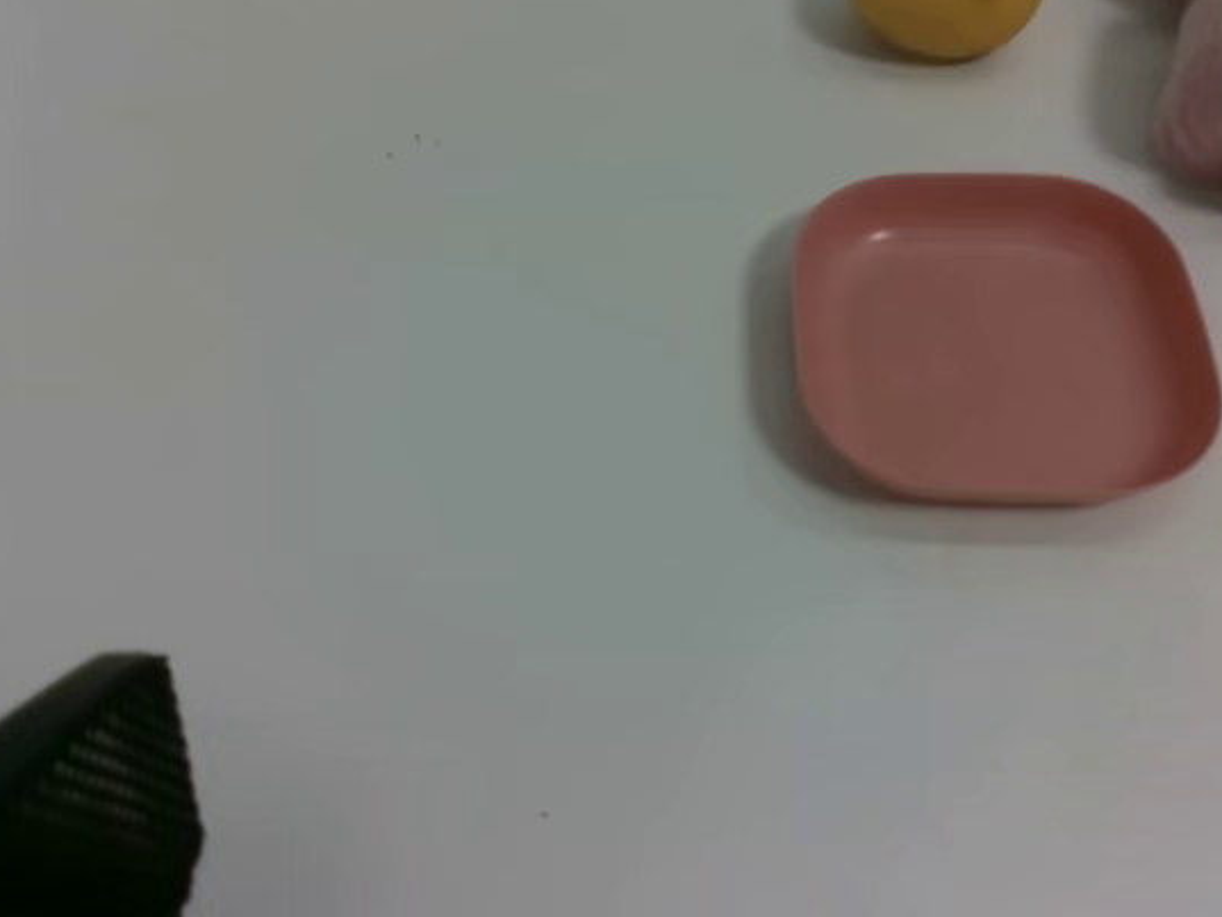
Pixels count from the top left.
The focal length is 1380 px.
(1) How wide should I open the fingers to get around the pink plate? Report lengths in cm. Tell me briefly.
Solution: 13.2 centimeters or so.
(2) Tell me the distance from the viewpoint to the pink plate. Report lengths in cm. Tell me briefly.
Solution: Estimated at 46.5 centimeters.
